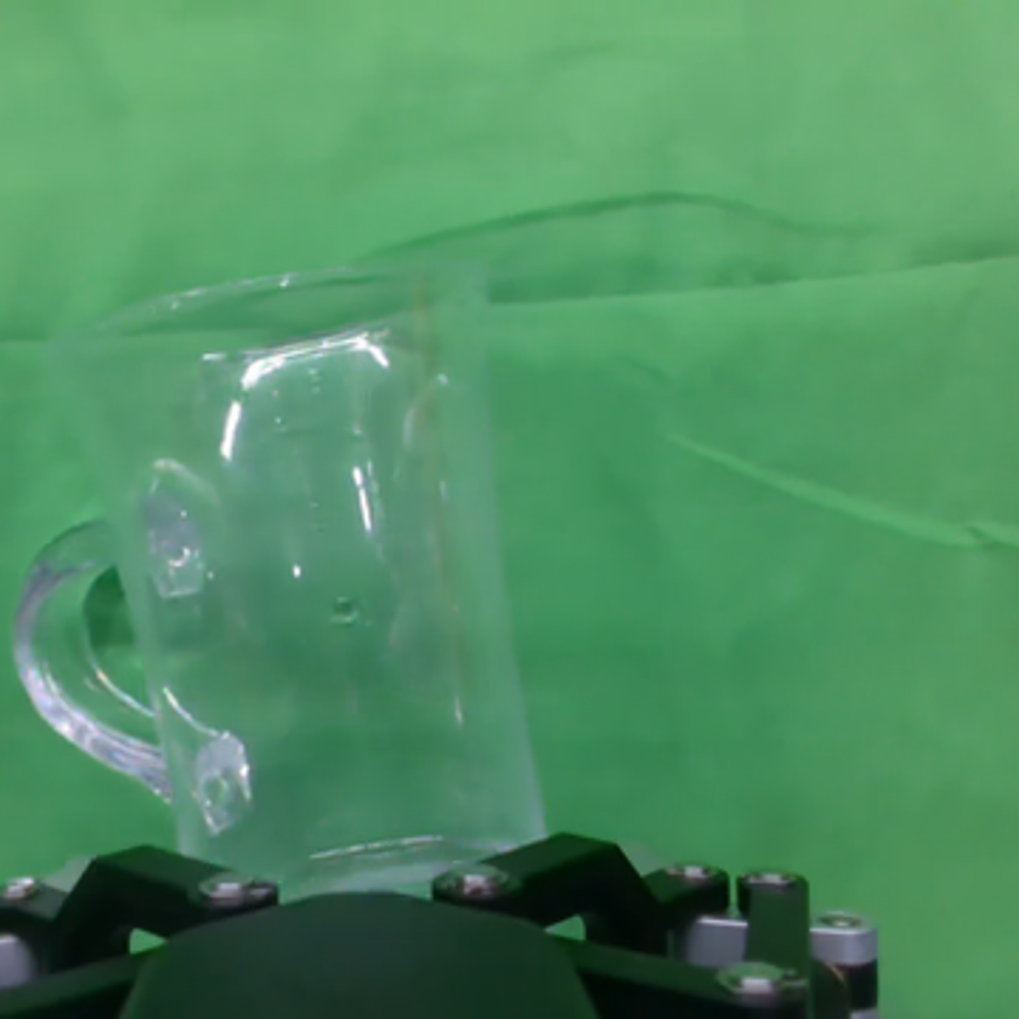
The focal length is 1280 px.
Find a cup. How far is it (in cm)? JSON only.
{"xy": [275, 400], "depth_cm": 25.5}
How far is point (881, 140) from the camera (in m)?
0.28
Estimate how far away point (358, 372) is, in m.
0.26
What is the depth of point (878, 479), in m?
0.28
